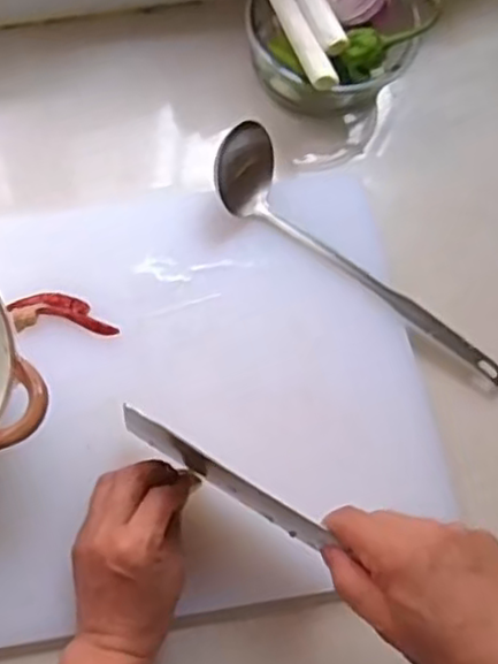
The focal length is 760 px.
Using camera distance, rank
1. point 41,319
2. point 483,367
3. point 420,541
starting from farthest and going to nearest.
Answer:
1. point 483,367
2. point 41,319
3. point 420,541

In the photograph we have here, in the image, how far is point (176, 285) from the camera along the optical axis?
60.1 centimetres

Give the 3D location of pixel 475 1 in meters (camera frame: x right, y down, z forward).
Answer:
(0.211, -0.315, 0.779)

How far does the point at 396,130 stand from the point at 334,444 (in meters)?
0.33

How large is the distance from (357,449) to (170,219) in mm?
237

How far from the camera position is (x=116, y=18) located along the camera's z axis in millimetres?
700

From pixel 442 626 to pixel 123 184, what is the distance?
432 mm

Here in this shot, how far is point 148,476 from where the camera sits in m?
0.49

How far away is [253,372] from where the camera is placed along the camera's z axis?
0.59m

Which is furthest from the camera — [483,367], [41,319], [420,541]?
[483,367]

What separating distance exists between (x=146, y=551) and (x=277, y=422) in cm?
16.3

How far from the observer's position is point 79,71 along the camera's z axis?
681 mm

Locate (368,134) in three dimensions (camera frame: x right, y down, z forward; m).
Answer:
(0.109, -0.188, 0.756)

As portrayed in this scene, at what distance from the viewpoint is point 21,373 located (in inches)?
18.58

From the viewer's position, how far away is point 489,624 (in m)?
0.39

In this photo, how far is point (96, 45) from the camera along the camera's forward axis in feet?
2.26

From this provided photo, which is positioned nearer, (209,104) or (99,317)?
(99,317)

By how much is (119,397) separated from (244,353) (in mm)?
102

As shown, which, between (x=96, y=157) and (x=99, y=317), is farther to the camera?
(x=96, y=157)

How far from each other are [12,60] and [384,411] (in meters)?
0.44

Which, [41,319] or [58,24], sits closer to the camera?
[41,319]

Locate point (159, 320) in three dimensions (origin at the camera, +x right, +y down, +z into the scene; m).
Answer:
(-0.071, -0.009, 0.586)

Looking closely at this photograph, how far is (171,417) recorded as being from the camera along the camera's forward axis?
0.57m
